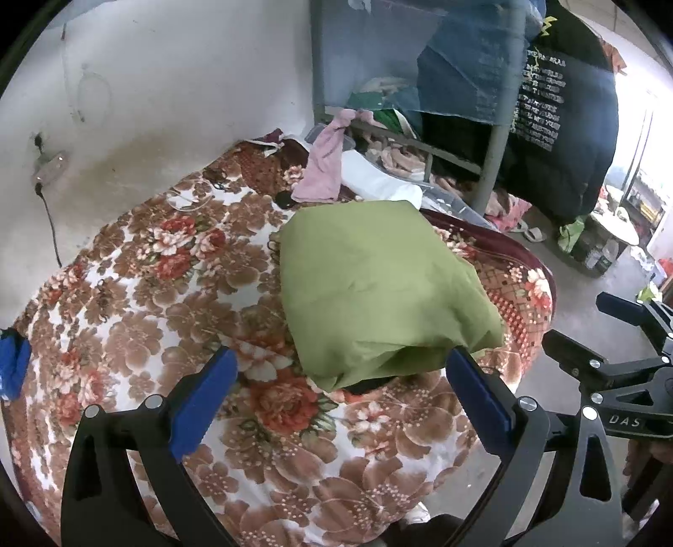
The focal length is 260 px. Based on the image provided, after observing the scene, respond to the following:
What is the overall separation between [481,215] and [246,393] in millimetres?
822

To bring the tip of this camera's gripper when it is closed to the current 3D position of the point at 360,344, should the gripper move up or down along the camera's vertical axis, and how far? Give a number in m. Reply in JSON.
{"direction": "down", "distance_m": 0.047}

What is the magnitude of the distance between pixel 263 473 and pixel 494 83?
3.346 ft

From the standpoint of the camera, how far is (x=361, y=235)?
0.46m

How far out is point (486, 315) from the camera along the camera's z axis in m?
0.34

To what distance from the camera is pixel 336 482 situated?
338 millimetres

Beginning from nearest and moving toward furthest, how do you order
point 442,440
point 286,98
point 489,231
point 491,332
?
1. point 491,332
2. point 442,440
3. point 489,231
4. point 286,98

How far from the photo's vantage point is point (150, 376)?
0.46 m

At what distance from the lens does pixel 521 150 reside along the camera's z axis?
0.56 meters

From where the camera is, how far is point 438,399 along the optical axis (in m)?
0.43

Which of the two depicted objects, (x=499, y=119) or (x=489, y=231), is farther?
(x=489, y=231)

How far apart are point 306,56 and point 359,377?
4.221 ft

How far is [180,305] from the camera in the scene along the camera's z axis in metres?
0.61

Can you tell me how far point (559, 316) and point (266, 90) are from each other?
2022 mm

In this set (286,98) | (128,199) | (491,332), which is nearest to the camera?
(491,332)

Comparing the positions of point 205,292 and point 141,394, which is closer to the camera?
point 141,394

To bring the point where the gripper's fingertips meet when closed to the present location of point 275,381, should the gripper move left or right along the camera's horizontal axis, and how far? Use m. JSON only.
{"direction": "left", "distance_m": 0.131}

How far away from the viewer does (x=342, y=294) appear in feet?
1.25

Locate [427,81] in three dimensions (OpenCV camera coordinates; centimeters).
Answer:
(28.5, -64.4, 63.0)

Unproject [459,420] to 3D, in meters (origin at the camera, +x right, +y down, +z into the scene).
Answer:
(0.221, 0.265, 0.394)

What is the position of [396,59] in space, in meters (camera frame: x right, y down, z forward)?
(0.312, -1.224, 1.041)

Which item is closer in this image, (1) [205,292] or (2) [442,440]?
(2) [442,440]

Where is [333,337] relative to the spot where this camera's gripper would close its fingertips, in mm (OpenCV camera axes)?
(-9, 40, 191)

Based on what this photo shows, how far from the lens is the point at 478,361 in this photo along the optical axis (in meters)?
0.46

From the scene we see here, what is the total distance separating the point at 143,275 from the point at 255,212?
18.03 inches

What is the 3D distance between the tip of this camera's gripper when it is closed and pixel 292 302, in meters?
0.27

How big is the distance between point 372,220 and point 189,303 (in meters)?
0.52
